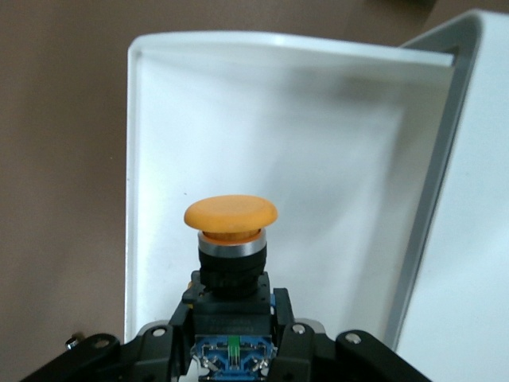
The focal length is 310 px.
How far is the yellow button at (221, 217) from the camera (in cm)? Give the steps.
Actual size ≈ 3.7 cm
Edges: (184, 217), (276, 217)
Size in pixels = 276 - 184 = 92 px
Distance from the camera = focal length * actual size / size in pixels = 310 * 3.7 / 92 = 12.5 cm
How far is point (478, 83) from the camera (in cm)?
12.5
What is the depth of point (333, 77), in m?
0.189
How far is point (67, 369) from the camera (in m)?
0.094
